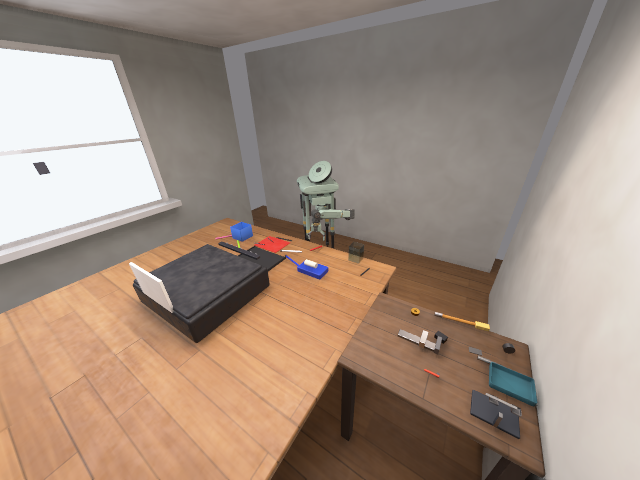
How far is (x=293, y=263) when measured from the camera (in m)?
2.020

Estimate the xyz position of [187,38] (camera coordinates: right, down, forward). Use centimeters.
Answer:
(-151.4, -230.3, 273.5)

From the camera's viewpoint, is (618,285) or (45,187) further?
(45,187)

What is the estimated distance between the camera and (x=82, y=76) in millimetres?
2141

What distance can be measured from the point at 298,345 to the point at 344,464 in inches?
32.35

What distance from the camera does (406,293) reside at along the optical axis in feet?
8.967

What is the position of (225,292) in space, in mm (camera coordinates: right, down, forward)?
(-569, 316, 1442)

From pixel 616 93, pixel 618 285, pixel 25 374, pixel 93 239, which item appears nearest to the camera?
pixel 618 285

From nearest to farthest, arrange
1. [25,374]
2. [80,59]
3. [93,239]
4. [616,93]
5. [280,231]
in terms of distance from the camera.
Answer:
[616,93] → [25,374] → [80,59] → [93,239] → [280,231]

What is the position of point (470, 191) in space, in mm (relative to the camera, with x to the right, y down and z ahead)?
(1737, -560, 2762)

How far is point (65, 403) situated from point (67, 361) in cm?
28.2

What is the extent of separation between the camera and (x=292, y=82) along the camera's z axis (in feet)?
11.083

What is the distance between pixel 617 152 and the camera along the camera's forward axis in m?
0.919

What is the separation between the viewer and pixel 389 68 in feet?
8.815

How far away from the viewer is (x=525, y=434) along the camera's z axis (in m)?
0.899

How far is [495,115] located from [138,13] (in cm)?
336.0

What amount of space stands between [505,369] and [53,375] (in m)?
2.199

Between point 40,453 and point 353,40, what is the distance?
12.836 ft

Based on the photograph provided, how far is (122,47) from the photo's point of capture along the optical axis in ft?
7.816

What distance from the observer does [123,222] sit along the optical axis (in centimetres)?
254.2

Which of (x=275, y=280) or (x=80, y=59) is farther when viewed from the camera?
(x=80, y=59)

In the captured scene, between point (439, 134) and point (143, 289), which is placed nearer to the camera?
point (143, 289)

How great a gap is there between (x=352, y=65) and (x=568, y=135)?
2.301 m
